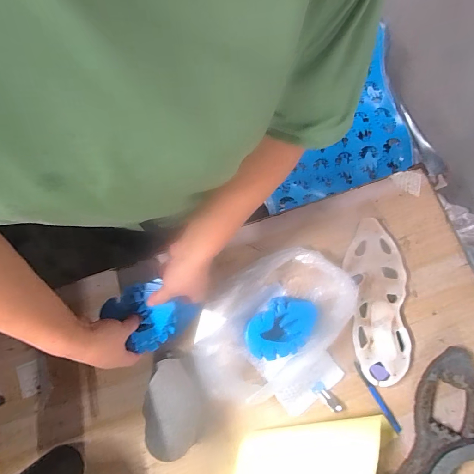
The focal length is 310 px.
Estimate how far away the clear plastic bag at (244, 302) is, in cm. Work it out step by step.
Edges: (201, 381), (339, 267)
Actual span ≈ 29.9 cm
Span in pixels = √((339 - 201)² + (381 - 267)²) = 179 px
Depth = focal length · actual span / span in pixels = 310 · 29.9 / 179 = 51.8 cm
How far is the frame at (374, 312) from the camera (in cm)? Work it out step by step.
Edges: (366, 217), (390, 387)
Actual span ≈ 31.1 cm
Span in pixels = √((390 - 366)² + (387 - 217)²) = 172 px
Depth = focal length · actual span / span in pixels = 310 · 31.1 / 172 = 56.1 cm
